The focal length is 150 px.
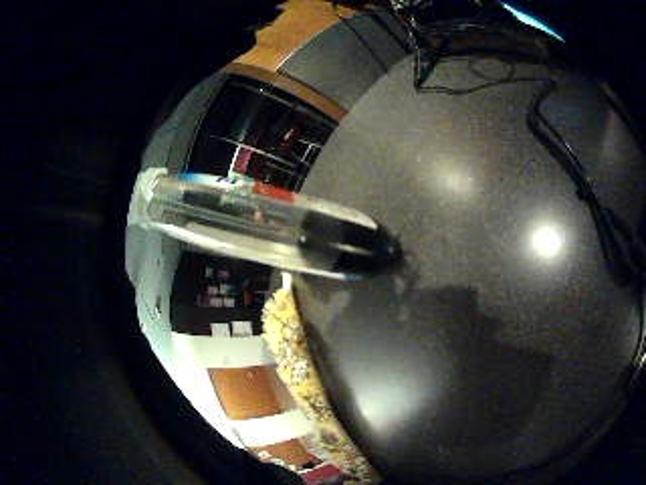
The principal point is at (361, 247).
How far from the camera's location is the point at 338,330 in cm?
17.7

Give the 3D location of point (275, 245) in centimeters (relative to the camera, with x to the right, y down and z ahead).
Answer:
(-4.4, -0.1, 7.3)

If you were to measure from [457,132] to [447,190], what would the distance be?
6.4cm

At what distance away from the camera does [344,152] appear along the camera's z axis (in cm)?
23.5

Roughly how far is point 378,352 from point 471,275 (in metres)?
0.11

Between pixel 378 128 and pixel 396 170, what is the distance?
97 mm

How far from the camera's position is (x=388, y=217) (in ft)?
0.48

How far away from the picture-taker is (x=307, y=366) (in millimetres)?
190

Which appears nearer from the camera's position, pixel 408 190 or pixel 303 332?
pixel 408 190

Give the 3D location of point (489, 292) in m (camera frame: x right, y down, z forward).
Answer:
(0.083, 0.029, 0.077)

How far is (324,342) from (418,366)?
5.77 inches

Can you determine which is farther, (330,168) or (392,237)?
(330,168)

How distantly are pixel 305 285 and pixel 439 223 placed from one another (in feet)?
0.75

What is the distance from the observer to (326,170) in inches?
10.74

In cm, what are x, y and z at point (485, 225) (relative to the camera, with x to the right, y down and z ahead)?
(8.5, -1.6, 8.5)

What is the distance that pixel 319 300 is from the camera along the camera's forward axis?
215 mm

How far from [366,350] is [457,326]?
0.320 feet

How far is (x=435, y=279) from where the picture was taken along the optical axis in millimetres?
107

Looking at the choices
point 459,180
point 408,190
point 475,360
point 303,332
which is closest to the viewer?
point 475,360

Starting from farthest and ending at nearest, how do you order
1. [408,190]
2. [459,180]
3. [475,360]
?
[408,190], [459,180], [475,360]

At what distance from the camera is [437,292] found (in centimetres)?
10.4

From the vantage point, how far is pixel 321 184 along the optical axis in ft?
0.89

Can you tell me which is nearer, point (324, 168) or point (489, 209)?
point (489, 209)
